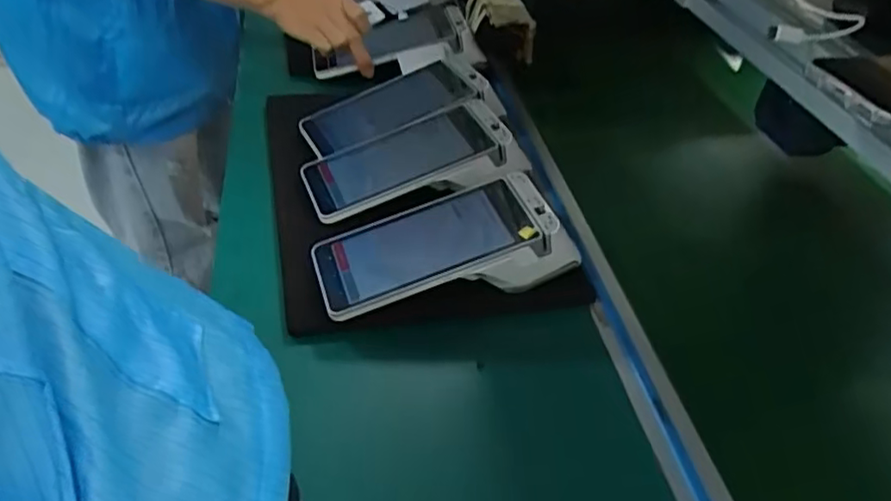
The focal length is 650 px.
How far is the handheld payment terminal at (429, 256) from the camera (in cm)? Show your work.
Opposite edges: (324, 305), (560, 220)
Physical size ~ 20.3 cm
Apparent size = sqrt((560 - 324)**2 + (305 - 220)**2) = 251 px
Depth = focal length * physical size / apparent size = 650 * 20.3 / 251 = 52.6 cm
